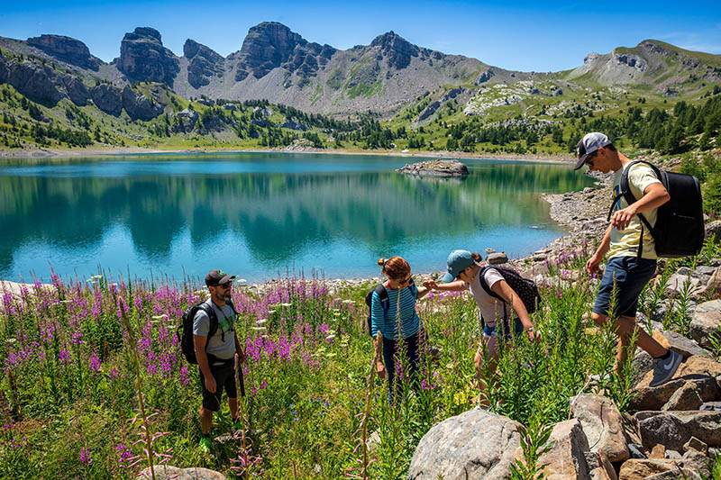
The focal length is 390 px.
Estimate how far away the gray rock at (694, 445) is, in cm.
346.3
